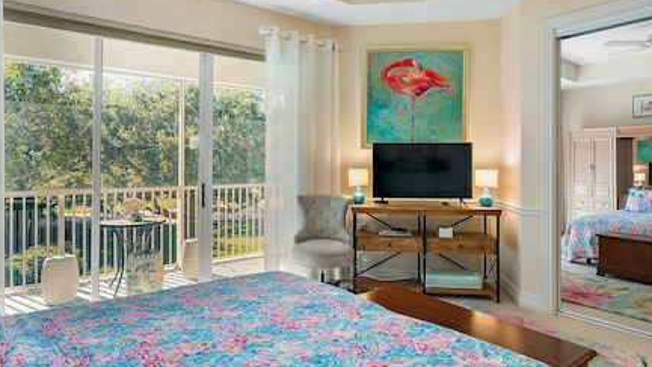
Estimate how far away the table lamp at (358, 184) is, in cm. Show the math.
Edge pixels: (357, 167), (357, 204)
Real size ≈ 36.0 cm
Size in pixels = 204 - 167 = 37 px
Focal length ≈ 460 px
Distance = focal length * real size / size in pixels = 460 * 36.0 / 37 = 447.6 cm
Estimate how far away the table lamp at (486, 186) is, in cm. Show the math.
Edge pixels: (486, 168), (486, 207)
Real size ≈ 35.5 cm
Size in pixels = 207 - 168 = 39 px
Distance = focal length * real size / size in pixels = 460 * 35.5 / 39 = 418.7 cm
